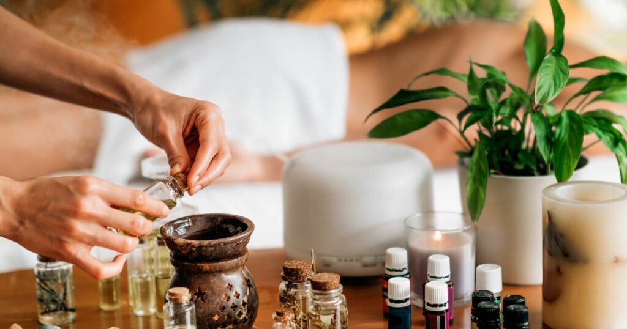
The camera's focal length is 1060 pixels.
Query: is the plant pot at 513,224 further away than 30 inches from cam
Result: yes
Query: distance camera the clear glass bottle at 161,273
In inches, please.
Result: ~42.4 inches
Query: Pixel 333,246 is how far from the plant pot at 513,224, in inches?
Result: ~7.6 inches
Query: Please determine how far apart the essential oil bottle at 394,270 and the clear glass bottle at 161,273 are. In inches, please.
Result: ~9.3 inches
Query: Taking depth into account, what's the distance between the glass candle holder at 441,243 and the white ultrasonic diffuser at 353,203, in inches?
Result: ~4.4 inches
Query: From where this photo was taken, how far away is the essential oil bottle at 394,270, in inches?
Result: ~41.7 inches
